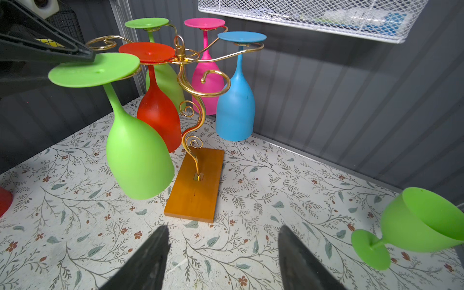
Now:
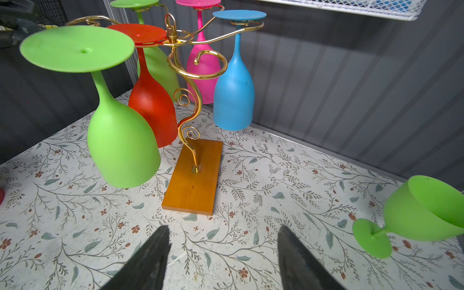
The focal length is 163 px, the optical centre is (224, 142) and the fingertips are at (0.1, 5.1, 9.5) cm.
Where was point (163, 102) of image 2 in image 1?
[169, 113]
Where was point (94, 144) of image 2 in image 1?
[110, 154]
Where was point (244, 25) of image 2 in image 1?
[246, 45]
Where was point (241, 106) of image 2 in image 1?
[242, 118]
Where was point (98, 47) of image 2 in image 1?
[111, 67]
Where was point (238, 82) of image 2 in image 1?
[240, 96]
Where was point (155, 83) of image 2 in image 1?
[163, 96]
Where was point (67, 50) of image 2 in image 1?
[84, 71]
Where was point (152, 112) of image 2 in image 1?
[159, 123]
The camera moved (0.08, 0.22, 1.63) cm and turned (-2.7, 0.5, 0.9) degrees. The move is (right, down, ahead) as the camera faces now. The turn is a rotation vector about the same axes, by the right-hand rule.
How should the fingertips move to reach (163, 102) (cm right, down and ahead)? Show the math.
Same point in image 1: (169, 113)
Lens distortion: small
Corrected for the turn = (169, 113) rotated by (2.7, -0.5, -0.9) degrees = (166, 106)
Disparity in y = 106 - 102 = 4 px, too small to triangulate
Depth by eye: about 27.4 cm
Right of the camera: about -10.4 cm
Down from the camera: about -6.2 cm
From the fingertips = (right, down, depth) - fingertips = (-10.4, -6.2, 27.4) - (0.1, 5.1, 9.5) = (-10.5, -11.3, 17.9) cm
Would the fingertips close on that exact spot? no
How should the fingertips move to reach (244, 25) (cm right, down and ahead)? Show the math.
Same point in image 1: (246, 45)
Lens distortion: small
Corrected for the turn = (246, 45) rotated by (2.7, -0.5, -0.9) degrees = (244, 34)
Disparity in y = 34 - 25 = 9 px, too small to triangulate
Depth by eye: about 21.9 cm
Right of the camera: about 2.7 cm
Down from the camera: about -14.8 cm
From the fingertips = (right, down, depth) - fingertips = (2.7, -14.8, 21.9) - (0.1, 5.1, 9.5) = (2.6, -19.9, 12.4) cm
Would the fingertips close on that exact spot? no
